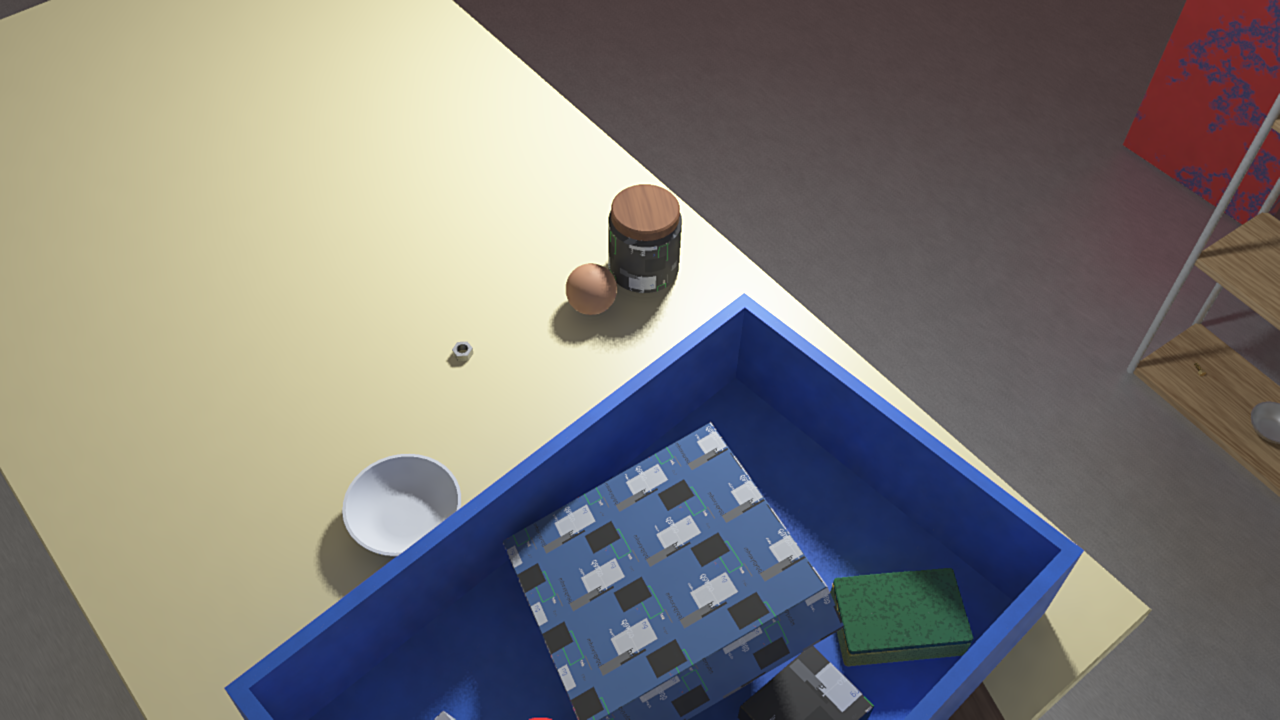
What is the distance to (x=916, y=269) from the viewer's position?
8.257 ft

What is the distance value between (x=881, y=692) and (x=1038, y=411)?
133.9cm

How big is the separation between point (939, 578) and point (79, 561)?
80.8 centimetres

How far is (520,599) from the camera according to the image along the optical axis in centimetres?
114.2

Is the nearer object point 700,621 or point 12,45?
point 700,621

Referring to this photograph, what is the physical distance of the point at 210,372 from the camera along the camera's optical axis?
1.299 metres

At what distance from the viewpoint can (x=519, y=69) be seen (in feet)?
5.278

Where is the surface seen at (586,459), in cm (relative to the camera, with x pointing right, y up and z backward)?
(-5.1, -9.4, -115.8)

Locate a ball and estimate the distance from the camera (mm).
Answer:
(591,289), 1314 mm

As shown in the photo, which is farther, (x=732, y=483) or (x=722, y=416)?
(x=722, y=416)

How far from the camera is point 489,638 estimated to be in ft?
3.666

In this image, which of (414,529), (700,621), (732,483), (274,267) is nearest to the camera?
(700,621)

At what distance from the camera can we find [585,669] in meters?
0.984

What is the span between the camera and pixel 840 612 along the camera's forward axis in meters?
1.105

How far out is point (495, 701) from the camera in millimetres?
1081

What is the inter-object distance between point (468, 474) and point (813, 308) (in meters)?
1.344

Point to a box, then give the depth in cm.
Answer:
[807, 694], 106.1 cm

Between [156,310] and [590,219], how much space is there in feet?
1.631

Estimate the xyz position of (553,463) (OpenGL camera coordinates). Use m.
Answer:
(-0.079, -0.094, -1.113)
